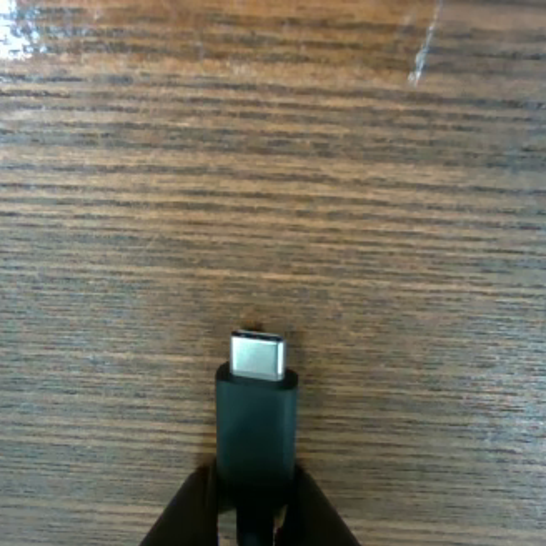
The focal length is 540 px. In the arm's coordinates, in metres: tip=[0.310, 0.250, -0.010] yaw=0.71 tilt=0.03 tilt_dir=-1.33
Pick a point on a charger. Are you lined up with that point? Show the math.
Charger: at (253, 377)
Going straight down, the gripper lands at: (249, 496)
Gap right in the image ~ 0.001 m
Gap up in the image ~ 0.027 m
Image right, in the arm's axes = (cos(yaw), sin(yaw)) = (cos(0.71), sin(0.71)) = (0.758, 0.652)
Image up, in the arm's axes = (-sin(yaw), cos(yaw)) = (-0.652, 0.758)
Move = gap right * image right + gap up * image up = 0.001 * (0.758, 0.652) + 0.027 * (-0.652, 0.758) = (-0.017, 0.021) m
New position = tip + move = (0.310, 0.250) + (-0.017, 0.021) = (0.293, 0.271) m
Distance to move = sqrt((-0.017)**2 + 0.021**2) = 0.027 m
Lined up (within 0.02 m)? 0.027 >= 0.02, so no
